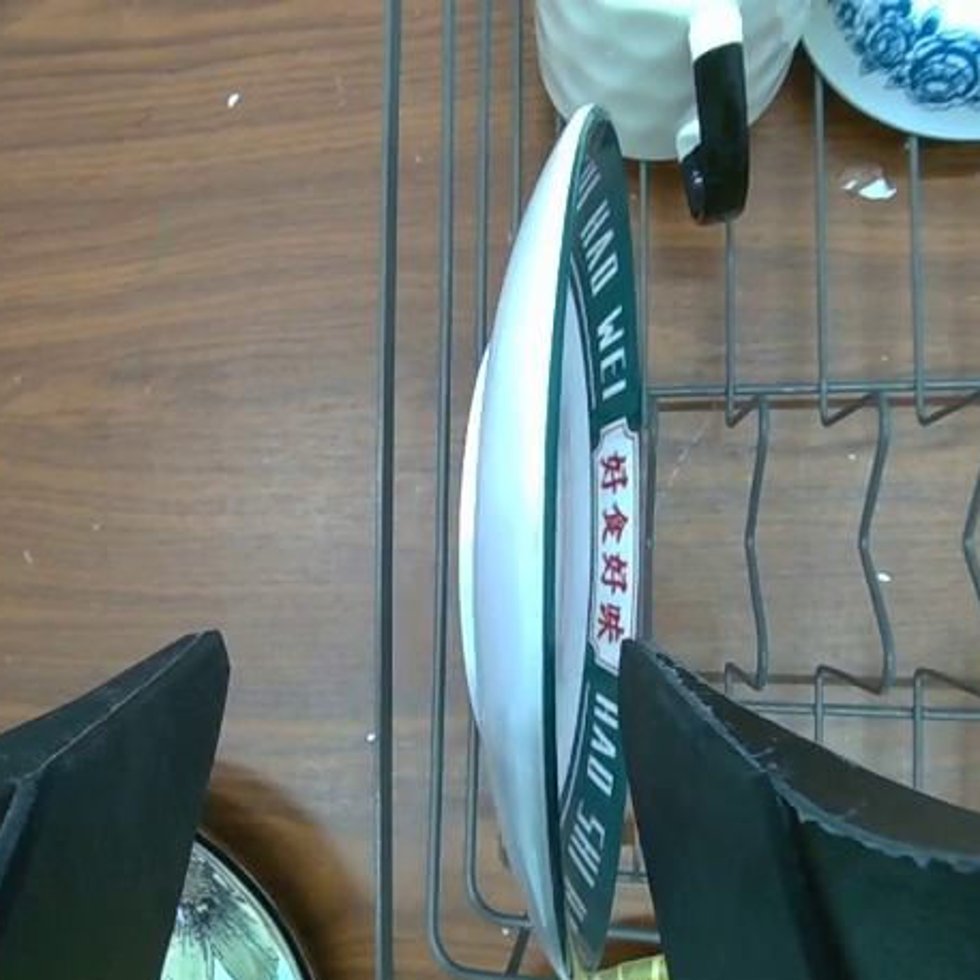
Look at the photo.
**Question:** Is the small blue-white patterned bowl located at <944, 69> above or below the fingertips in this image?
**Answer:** above

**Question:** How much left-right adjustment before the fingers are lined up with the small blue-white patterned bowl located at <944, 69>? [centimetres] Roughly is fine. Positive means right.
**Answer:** 16

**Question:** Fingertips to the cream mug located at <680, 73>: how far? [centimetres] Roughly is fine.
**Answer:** 20

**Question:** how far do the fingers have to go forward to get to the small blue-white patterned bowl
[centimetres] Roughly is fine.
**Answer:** 19

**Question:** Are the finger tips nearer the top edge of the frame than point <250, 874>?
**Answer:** yes

